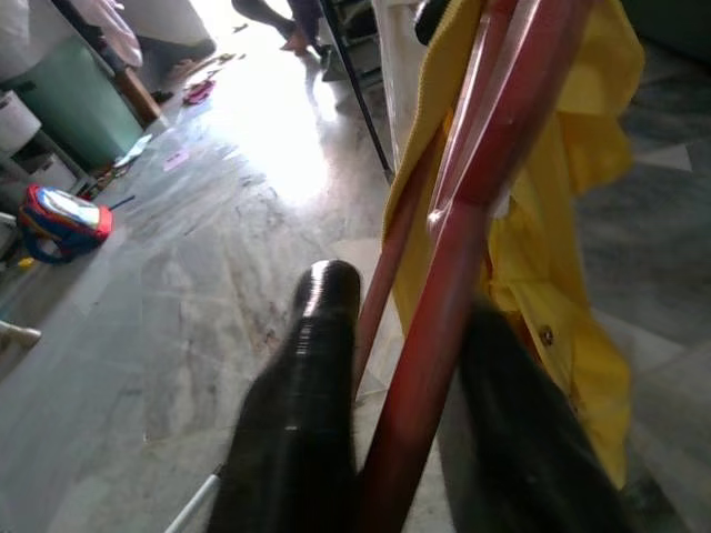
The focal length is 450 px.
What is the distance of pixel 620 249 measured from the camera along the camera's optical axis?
99.2 cm

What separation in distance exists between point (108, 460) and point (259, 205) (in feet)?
2.878

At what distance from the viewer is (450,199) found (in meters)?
0.076

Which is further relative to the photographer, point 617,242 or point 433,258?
point 617,242

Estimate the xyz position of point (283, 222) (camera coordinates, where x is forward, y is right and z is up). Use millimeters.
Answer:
(1453, -245, 142)

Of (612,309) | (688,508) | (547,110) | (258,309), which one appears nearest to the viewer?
(547,110)

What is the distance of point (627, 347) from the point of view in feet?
2.862

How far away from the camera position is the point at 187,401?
108.9 cm

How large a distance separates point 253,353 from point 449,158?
43.44 inches

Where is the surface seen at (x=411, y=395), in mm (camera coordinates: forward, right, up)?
(64, 7, -18)

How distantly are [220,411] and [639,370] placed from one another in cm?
88.6

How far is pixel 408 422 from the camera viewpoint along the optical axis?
0.063 m

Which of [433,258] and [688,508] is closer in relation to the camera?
[433,258]

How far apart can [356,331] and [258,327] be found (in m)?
1.146

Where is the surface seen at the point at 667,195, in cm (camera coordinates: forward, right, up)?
(103.9, 71.7, 16.5)

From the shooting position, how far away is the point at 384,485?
0.062m

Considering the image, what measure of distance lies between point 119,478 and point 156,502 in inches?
5.39

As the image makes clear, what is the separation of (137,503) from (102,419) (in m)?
0.289

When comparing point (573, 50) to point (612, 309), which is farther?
point (612, 309)

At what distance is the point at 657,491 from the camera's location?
0.695m

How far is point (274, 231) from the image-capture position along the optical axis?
56.55 inches

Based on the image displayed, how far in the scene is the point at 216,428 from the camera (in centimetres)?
101.1

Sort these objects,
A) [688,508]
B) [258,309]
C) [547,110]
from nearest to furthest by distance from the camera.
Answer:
1. [547,110]
2. [688,508]
3. [258,309]
